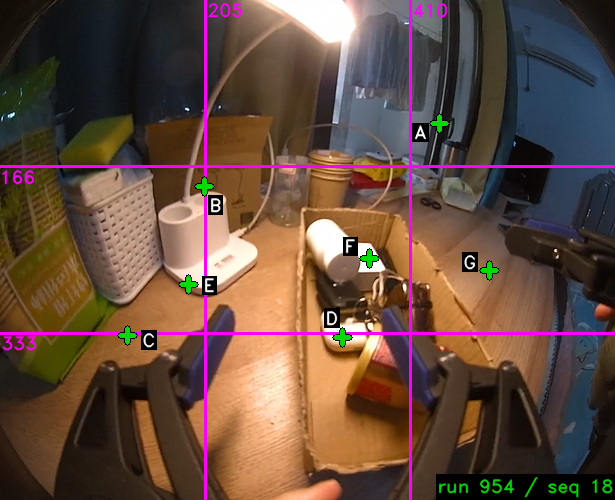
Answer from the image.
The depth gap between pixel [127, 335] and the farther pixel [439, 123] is 30.7 in.
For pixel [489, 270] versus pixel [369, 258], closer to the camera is pixel [369, 258].
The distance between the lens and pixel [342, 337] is 7.3 in.
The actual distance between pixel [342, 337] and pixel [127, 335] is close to 8.1 in.
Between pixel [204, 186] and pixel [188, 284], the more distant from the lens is pixel [204, 186].
